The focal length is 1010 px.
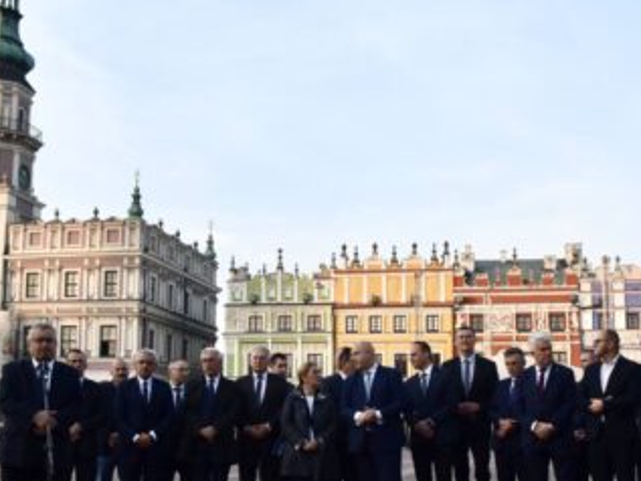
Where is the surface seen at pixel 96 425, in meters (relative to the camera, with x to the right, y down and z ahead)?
(-2.41, 1.98, 10.72)

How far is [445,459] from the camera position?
35.3 ft

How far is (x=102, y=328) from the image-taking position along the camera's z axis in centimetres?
6399

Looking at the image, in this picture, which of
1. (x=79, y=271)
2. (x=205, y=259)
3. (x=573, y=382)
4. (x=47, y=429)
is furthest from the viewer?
(x=205, y=259)

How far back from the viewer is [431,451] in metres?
10.9

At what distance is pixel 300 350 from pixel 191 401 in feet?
197

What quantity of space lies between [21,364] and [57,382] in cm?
38

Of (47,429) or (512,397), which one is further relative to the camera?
(512,397)

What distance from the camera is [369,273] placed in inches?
2793

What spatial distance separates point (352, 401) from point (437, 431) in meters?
0.97

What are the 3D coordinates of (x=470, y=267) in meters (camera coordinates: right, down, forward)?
(11.01, 2.03, 74.37)

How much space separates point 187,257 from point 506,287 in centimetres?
2300

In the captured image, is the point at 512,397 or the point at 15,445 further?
the point at 512,397

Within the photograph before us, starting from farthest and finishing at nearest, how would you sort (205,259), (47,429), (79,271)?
(205,259)
(79,271)
(47,429)

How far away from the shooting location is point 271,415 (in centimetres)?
1156

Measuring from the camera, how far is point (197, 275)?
7540cm

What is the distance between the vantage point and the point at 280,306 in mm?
71729

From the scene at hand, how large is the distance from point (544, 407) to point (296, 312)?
201 feet

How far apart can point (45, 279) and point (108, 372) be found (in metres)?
8.64

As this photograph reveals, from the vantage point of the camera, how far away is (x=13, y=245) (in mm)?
65579

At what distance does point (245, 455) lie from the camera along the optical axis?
11.4 m

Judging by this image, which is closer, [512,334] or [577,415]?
[577,415]

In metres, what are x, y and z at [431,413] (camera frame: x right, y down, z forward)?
(1.20, 1.88, 10.88)
